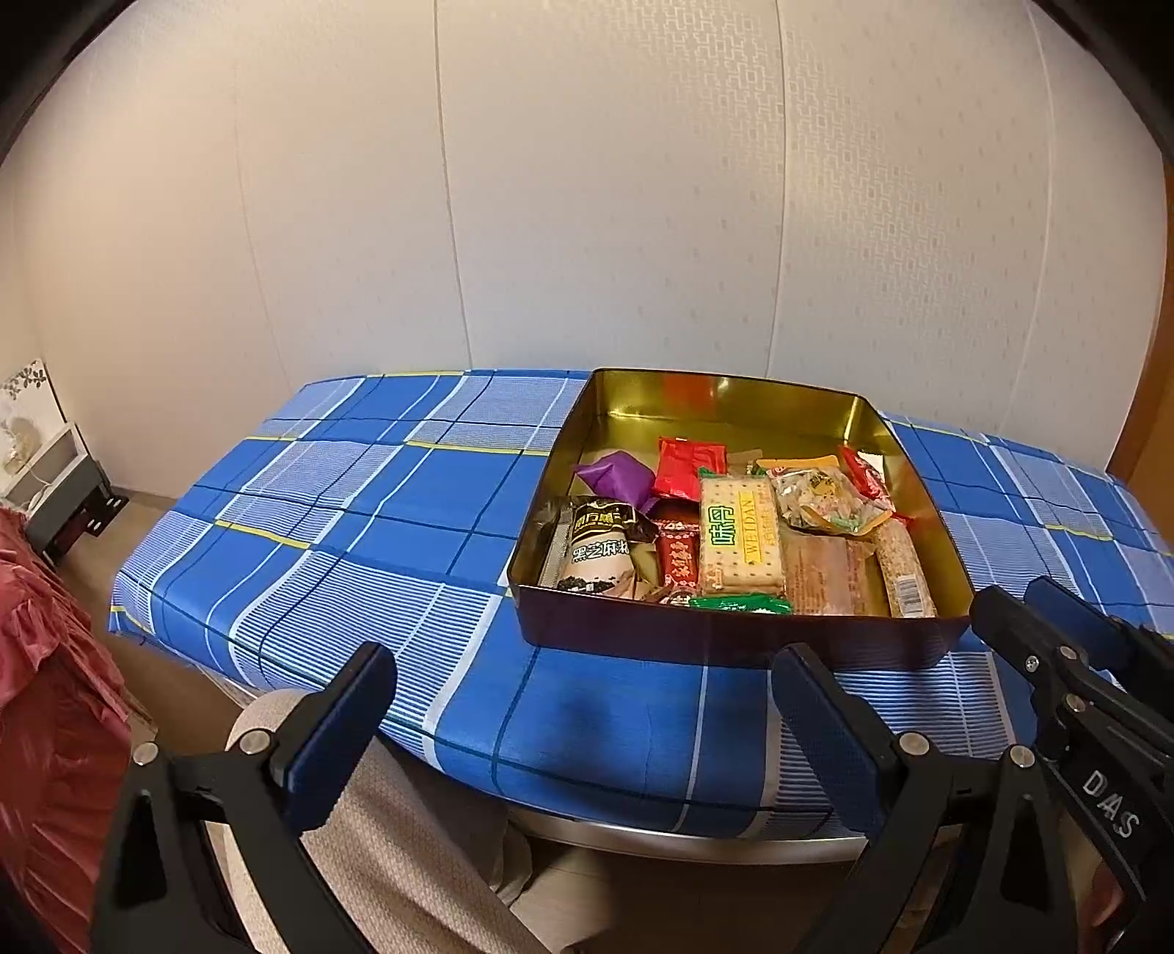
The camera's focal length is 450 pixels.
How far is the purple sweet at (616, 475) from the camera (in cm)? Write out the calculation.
Physical size ≈ 5.2 cm
Endpoints: (587, 464), (653, 489)
Size in the image = √((653 − 587)² + (489 − 464)²) = 71 px
Depth = focal length × physical size / size in the image = 450 × 5.2 / 71 = 33.0 cm
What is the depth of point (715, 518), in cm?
27.3
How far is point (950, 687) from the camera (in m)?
0.196
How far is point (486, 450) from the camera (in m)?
0.419
